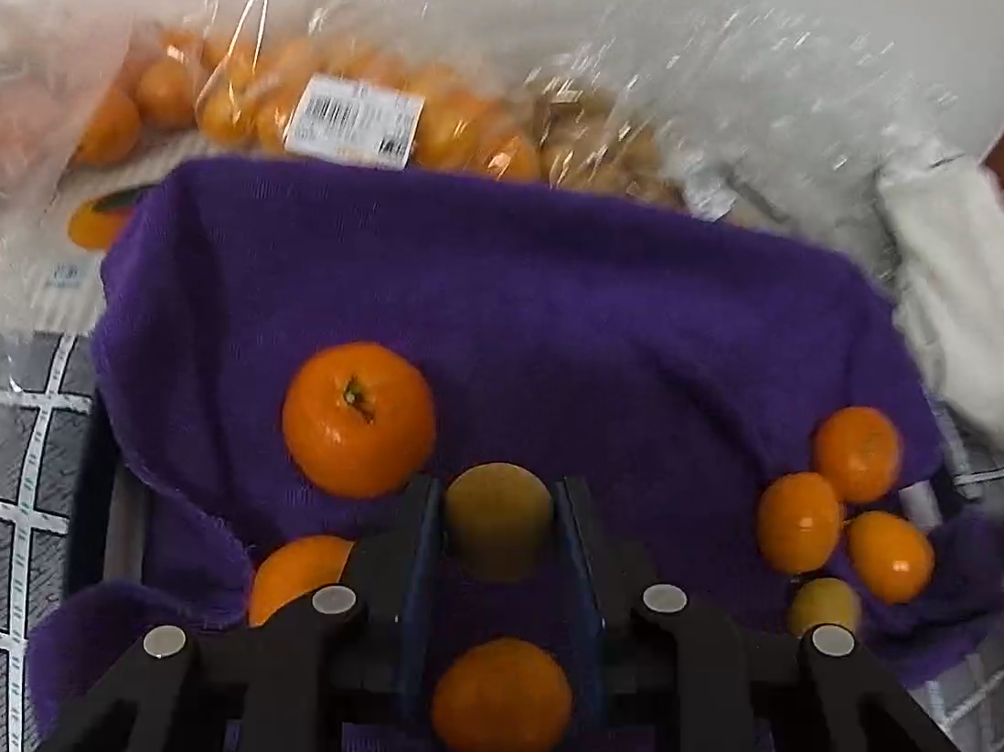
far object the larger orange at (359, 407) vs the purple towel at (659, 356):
purple towel
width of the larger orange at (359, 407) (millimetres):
41
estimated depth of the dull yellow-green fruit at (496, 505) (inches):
4.3
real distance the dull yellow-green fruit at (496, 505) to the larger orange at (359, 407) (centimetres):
4.6
